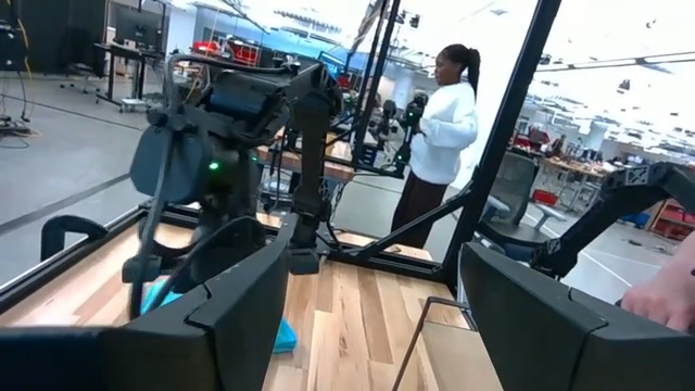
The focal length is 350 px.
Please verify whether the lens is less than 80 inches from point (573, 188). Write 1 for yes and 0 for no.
0

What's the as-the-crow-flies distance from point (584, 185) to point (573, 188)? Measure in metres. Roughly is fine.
About 0.13 metres apart.

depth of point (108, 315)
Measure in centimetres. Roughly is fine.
It's roughly 50 centimetres from the lens.

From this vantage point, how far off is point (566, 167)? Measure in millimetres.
4711 millimetres, roughly.

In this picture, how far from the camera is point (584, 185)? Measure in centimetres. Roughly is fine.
Close to 466 centimetres.

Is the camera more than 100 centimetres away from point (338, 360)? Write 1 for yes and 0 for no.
0

